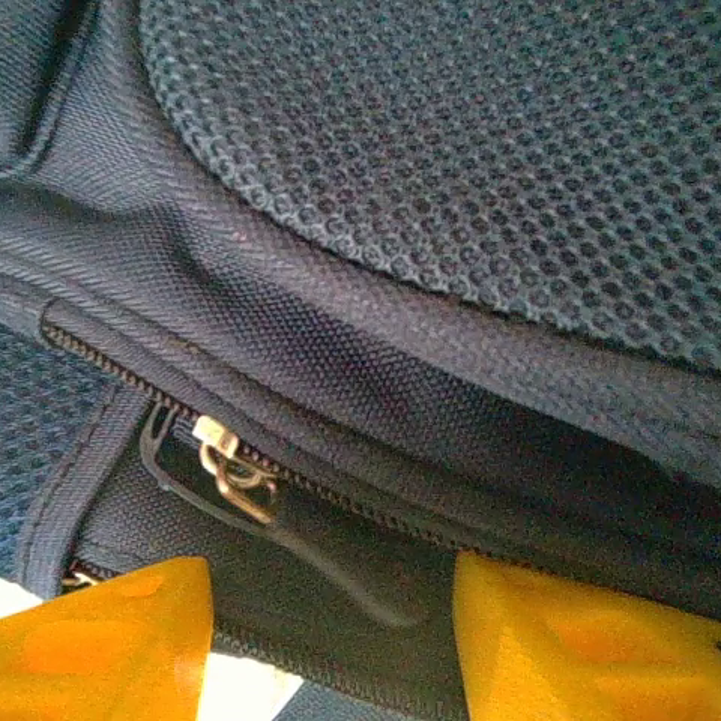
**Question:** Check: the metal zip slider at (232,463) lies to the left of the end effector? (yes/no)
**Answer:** Yes.

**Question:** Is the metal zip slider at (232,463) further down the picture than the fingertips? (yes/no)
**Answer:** No.

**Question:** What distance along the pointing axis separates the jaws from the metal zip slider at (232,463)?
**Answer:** About 0.5 centimetres.

